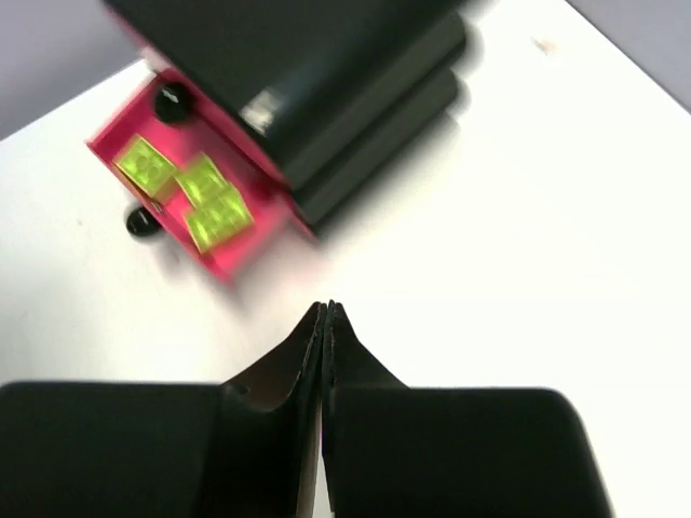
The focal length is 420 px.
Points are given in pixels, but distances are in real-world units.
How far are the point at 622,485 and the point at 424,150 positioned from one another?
1.073ft

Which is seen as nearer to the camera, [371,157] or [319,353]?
[319,353]

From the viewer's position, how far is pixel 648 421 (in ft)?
1.087

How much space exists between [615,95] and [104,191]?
0.530 meters

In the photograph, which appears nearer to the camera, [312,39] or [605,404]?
[312,39]

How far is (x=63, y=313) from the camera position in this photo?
41.2 cm

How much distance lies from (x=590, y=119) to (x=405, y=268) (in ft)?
0.767

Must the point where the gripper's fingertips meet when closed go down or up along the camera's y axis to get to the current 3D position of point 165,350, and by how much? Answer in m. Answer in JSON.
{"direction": "down", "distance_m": 0.062}

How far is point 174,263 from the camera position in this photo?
41.3 centimetres

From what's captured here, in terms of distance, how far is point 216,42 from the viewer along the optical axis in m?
0.247

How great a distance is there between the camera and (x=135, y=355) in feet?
1.285

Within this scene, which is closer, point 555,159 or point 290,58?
point 290,58

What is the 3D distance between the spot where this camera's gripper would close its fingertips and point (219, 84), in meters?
0.163

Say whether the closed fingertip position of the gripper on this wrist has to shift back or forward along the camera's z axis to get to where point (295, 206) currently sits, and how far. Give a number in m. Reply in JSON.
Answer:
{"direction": "forward", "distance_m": 0.149}

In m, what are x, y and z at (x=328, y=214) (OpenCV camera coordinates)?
(-0.014, -0.041, 0.340)

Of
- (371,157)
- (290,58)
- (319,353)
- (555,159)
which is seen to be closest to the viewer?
(319,353)

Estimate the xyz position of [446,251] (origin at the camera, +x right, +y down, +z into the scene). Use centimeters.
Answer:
(9.2, -1.2, 38.7)

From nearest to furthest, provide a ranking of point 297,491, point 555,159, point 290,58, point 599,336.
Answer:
point 297,491
point 290,58
point 599,336
point 555,159

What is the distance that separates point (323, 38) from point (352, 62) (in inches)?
0.88

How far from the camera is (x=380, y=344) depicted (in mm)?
371

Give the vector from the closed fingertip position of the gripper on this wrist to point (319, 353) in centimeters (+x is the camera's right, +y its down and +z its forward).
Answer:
(0.0, 0.4, -5.2)

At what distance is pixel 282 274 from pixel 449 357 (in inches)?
6.62

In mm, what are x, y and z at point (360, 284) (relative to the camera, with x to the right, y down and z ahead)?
(13, 17, 387)

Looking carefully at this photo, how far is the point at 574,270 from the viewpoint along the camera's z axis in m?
0.370

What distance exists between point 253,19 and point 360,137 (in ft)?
0.310

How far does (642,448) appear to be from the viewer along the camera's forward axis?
327 millimetres

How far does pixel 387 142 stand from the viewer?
322 mm
